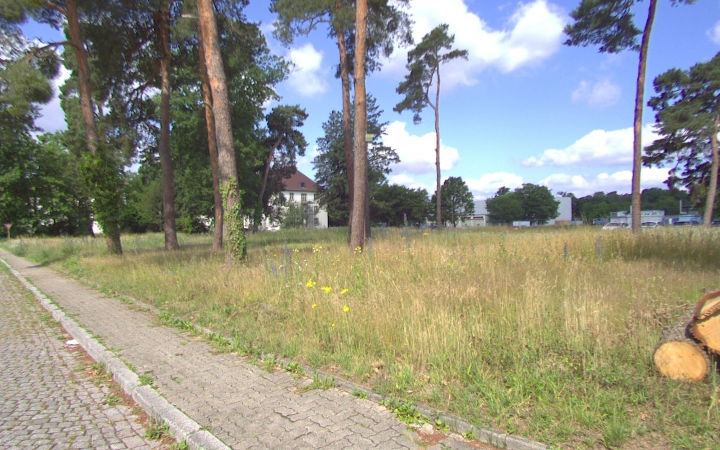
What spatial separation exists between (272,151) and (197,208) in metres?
13.0

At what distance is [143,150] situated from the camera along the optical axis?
92.3ft

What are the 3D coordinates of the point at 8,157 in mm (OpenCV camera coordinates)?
(-44221, -8275, 54837)

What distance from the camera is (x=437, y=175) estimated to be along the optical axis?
5015cm

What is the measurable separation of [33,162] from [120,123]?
43.2 m

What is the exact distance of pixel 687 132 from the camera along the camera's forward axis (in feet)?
111

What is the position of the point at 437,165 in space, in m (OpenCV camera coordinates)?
(8.24, -6.28, 50.14)

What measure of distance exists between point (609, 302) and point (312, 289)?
407 cm

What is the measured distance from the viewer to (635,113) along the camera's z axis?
28.3 m

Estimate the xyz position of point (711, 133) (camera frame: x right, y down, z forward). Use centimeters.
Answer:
(2337, -594, 3251)

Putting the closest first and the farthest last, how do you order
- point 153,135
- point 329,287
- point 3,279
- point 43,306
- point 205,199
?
point 329,287 → point 43,306 → point 3,279 → point 153,135 → point 205,199

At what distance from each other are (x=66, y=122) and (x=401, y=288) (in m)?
43.9

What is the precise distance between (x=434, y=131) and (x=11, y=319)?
4635 cm

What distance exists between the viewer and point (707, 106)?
1366 inches

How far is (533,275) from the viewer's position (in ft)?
22.3

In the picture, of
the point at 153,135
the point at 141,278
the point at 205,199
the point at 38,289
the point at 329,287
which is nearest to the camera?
the point at 329,287

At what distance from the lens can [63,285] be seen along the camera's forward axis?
40.0 ft

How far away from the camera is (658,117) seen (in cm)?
3725

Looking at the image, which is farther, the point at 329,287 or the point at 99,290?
the point at 99,290

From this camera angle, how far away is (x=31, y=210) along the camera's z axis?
56951mm

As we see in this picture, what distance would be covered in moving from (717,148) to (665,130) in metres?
4.13

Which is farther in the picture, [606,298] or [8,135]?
[8,135]

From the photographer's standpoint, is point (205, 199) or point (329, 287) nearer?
point (329, 287)
